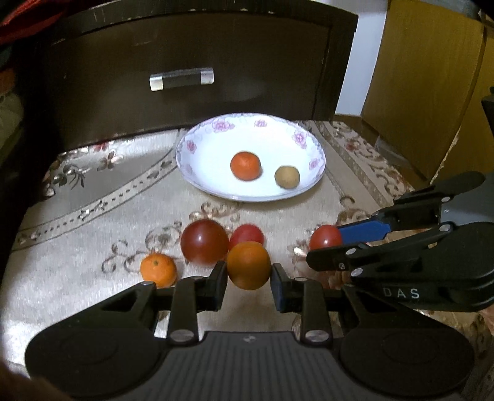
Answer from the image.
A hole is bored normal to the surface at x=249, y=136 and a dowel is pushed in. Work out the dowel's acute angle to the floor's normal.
~19 degrees
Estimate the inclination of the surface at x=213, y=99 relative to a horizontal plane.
~89 degrees
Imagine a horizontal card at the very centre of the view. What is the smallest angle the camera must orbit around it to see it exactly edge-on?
~47 degrees
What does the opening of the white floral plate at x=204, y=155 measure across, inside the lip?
~17.4 centimetres
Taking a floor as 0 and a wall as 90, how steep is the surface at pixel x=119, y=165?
~0 degrees
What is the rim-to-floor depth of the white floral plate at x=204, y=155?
~2.8 centimetres
